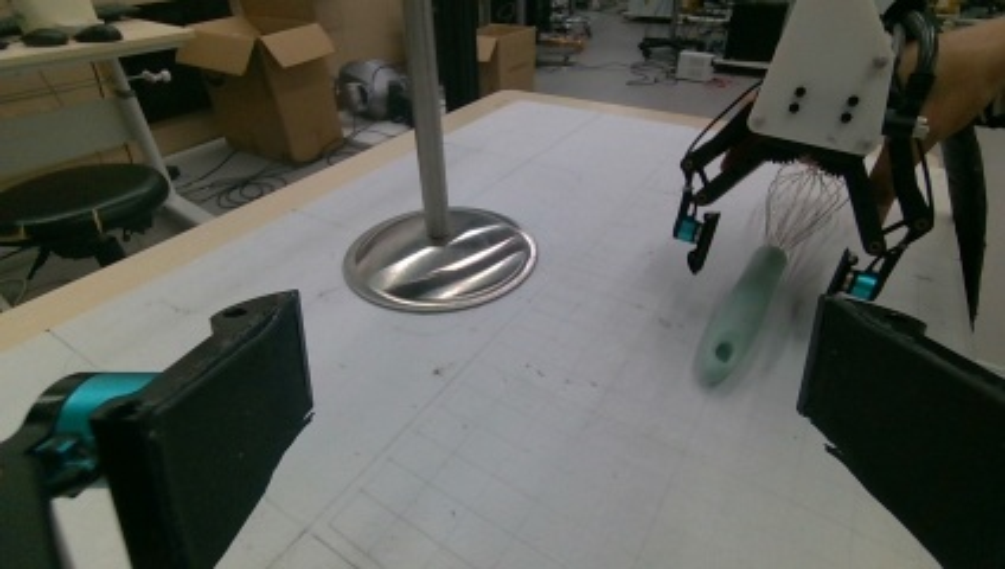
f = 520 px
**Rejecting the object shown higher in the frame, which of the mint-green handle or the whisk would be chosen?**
the mint-green handle

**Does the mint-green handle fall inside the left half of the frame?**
no

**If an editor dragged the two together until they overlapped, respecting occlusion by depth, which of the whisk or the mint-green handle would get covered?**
the whisk

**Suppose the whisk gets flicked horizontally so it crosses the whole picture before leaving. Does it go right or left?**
left

